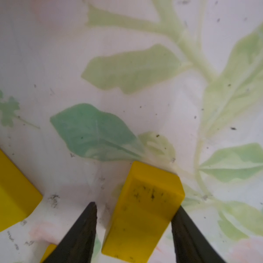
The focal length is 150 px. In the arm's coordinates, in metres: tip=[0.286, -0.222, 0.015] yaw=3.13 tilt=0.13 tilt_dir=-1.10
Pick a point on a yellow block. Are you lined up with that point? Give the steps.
Yellow block: pixel (143, 218)
Spot straight below the gripper: (135, 210)
Offset right in the picture ≈ 0.006 m
Offset up in the picture ≈ 0.007 m (measured parallel to the ground, though from here the point appears below the landing spot)
Picture right, in the arm's axes = (cos(yaw), sin(yaw)) = (cos(3.13), sin(3.13)) = (-1.000, 0.012)
Picture up, in the arm's axes = (-sin(yaw), cos(yaw)) = (-0.012, -1.000)
Move = offset right × picture right + offset up × picture up = 0.006 × (-1.000, 0.012) + 0.007 × (-0.012, -1.000) = (-0.006, -0.007) m
New position = tip + move = (0.286, -0.222) + (-0.006, -0.007) = (0.280, -0.229) m
Length of the move = √((-0.006)² + (-0.007)²) = 0.009 m
Lined up (within 0.02 m)? 0.009 < 0.02, so yes
